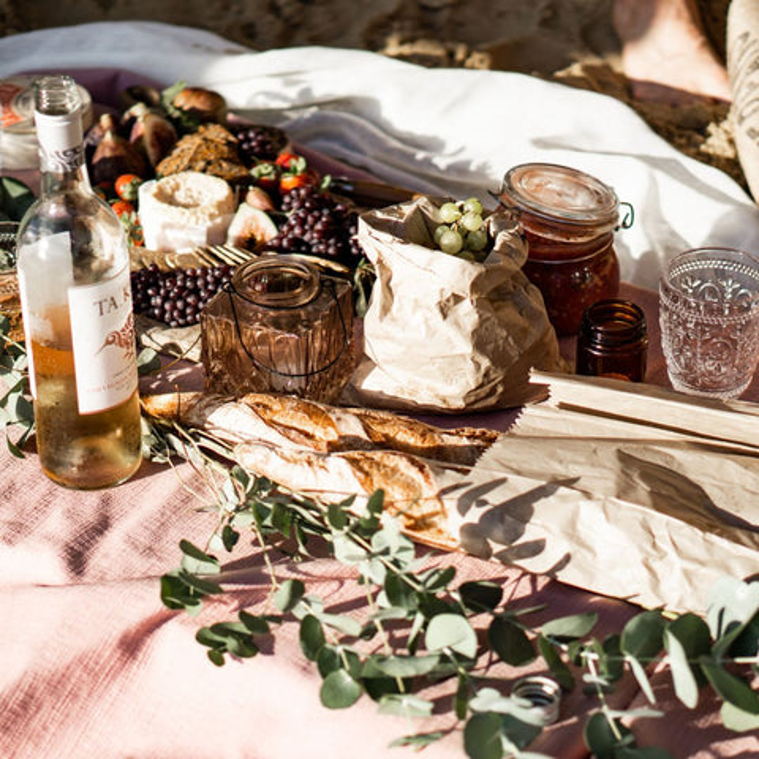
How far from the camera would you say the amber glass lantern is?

about 1.35 metres

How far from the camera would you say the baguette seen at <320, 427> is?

about 1.28 metres

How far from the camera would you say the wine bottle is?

about 1.20 metres

